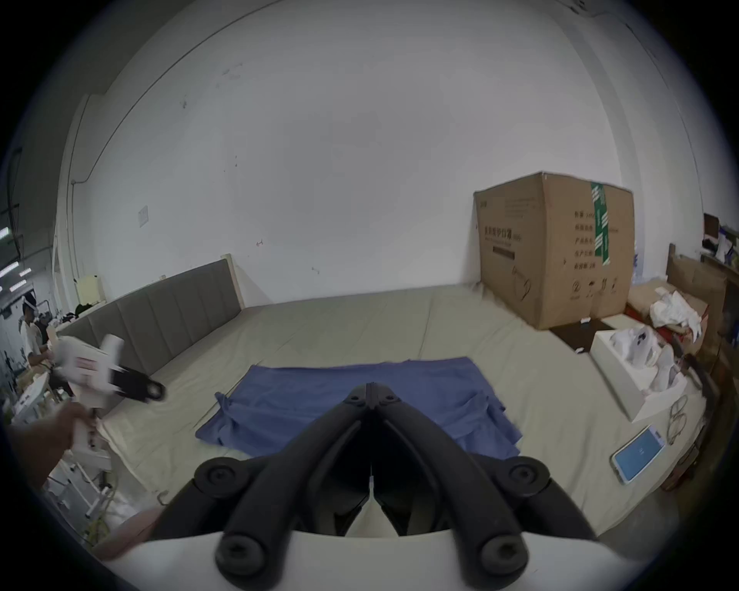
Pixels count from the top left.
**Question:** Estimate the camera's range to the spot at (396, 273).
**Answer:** Somewhere near 45.7 in.

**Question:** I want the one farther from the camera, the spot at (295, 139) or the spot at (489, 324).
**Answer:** The spot at (295, 139) sits farther back.

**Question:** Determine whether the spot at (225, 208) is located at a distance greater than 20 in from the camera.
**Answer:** yes

